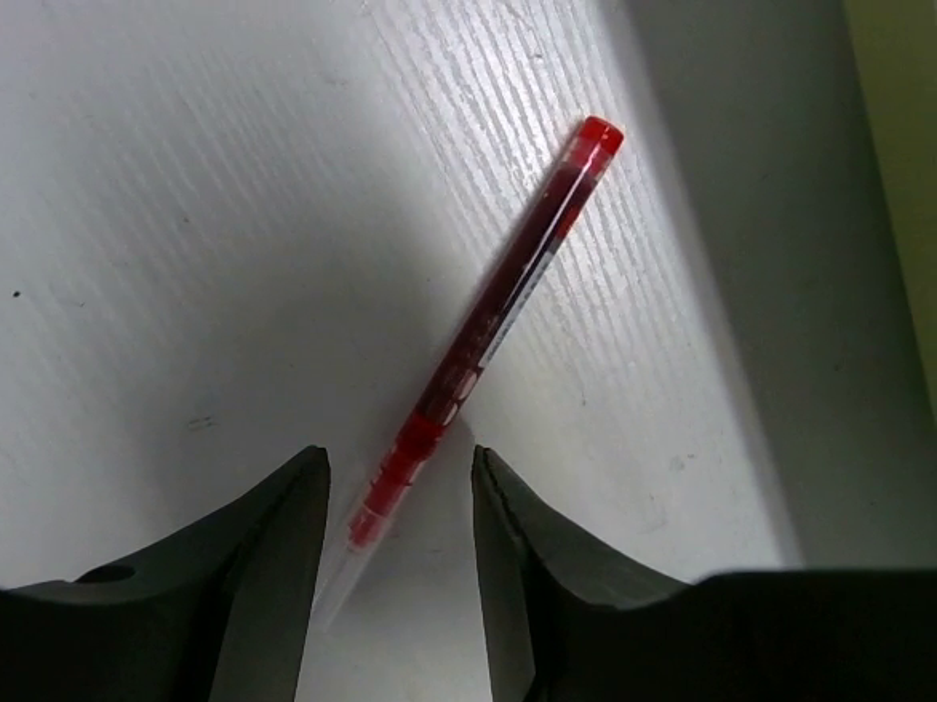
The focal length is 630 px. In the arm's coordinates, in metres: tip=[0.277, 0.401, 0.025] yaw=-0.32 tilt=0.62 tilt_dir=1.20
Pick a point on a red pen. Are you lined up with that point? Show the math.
Red pen: at (594, 144)
Spot straight below the gripper: (399, 458)
Gap right in the picture ≈ 0.042 m
Gap up in the picture ≈ 0.072 m
Picture right, in the arm's axes = (cos(yaw), sin(yaw)) = (cos(-0.32), sin(-0.32)) = (0.949, -0.315)
Picture up, in the arm's axes = (-sin(yaw), cos(yaw)) = (0.315, 0.949)
Move = gap right × picture right + gap up × picture up = 0.042 × (0.949, -0.315) + 0.072 × (0.315, 0.949) = (0.063, 0.055) m
Goal = tip + move = (0.277, 0.401) + (0.063, 0.055) = (0.340, 0.456) m
Length of the move = √(0.063² + 0.055²) = 0.084 m
Lined up (within 0.02 m)? 0.084 ≥ 0.02, so no
